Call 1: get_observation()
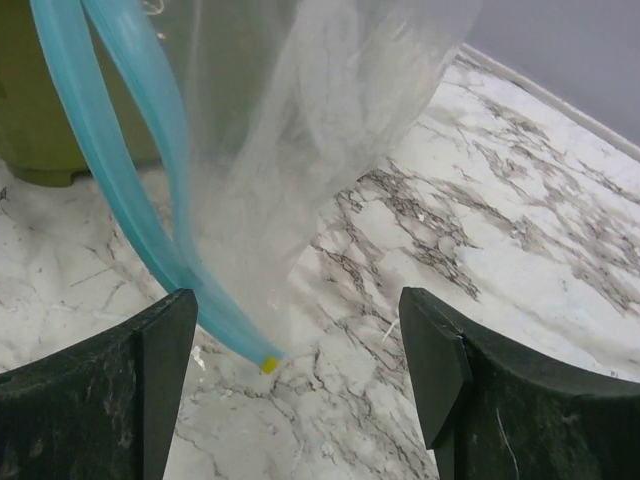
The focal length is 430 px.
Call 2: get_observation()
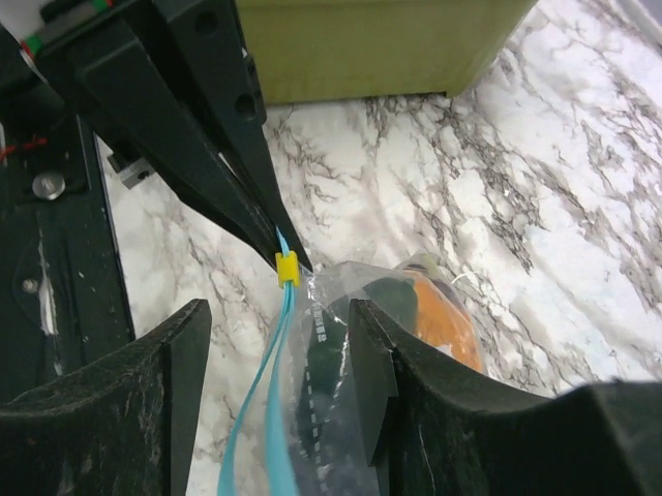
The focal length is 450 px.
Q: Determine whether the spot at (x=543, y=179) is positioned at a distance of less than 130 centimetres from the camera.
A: yes
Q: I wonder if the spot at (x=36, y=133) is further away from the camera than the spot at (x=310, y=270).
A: yes
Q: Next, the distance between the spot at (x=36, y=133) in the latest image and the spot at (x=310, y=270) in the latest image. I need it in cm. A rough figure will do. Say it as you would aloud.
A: thirty-nine centimetres
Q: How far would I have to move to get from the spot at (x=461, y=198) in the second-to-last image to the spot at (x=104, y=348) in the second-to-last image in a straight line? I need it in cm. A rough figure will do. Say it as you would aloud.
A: thirty-seven centimetres
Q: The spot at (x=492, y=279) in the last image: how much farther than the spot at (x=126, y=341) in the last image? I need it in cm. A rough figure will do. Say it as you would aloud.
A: seven centimetres
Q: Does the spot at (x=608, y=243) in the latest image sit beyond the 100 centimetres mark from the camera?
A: no
